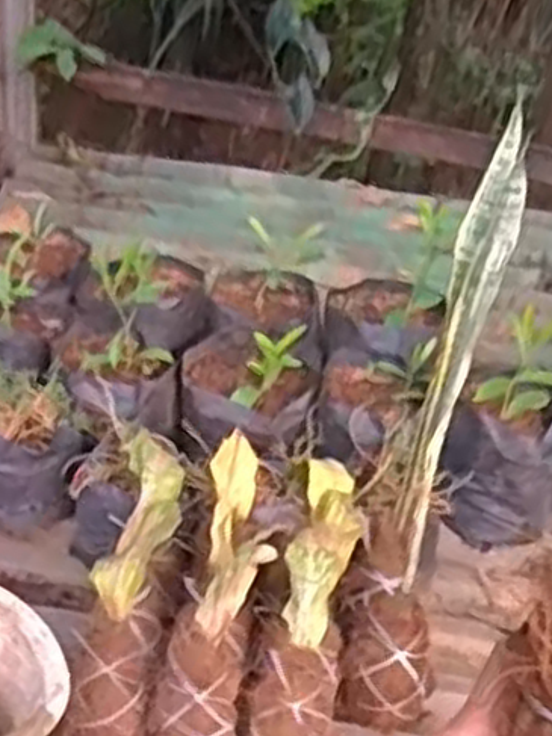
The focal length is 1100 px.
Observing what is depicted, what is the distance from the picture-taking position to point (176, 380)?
1.201 meters

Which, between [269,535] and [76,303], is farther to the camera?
[76,303]

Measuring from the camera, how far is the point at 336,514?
40.34 inches

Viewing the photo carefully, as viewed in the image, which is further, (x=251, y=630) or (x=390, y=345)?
(x=390, y=345)

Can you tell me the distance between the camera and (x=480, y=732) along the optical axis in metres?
0.380

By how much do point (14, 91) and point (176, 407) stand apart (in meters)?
0.967

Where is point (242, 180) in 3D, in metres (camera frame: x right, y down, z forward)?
(-0.059, -0.322, 1.931)

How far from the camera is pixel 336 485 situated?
105.0cm

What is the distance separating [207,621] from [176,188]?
3.674ft

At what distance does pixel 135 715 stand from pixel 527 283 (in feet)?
3.561

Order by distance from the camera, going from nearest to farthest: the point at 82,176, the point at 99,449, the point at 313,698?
the point at 313,698
the point at 99,449
the point at 82,176

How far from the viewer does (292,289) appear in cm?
136.5

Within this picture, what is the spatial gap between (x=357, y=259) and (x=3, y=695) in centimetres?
106.6

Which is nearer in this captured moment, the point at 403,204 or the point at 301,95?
the point at 301,95

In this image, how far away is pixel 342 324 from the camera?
1300mm

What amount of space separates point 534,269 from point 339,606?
0.935 meters

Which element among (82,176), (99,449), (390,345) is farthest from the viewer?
(82,176)

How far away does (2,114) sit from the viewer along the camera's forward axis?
1.935 meters

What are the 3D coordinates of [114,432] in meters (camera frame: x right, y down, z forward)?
(-0.170, 0.068, 1.144)

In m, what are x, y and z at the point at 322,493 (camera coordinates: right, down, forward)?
(0.044, 0.119, 1.042)

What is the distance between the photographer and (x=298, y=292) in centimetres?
135.9

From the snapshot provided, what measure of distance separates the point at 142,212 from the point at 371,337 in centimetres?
67.1

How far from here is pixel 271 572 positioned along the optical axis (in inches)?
40.63
